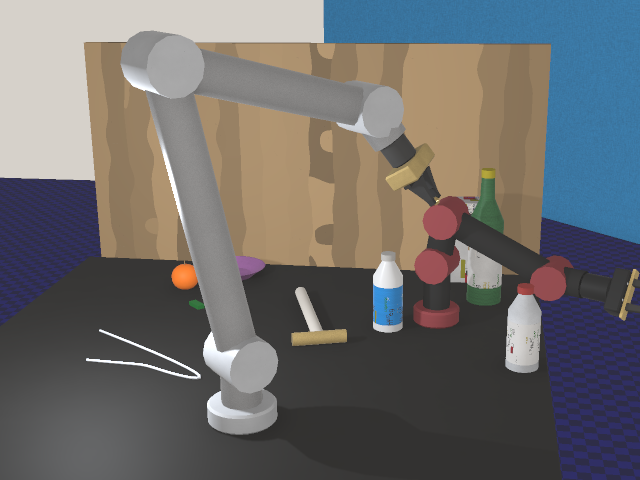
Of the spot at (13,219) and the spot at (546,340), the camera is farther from the spot at (13,219).
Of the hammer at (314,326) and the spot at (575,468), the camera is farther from the spot at (575,468).
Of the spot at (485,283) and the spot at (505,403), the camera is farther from the spot at (485,283).
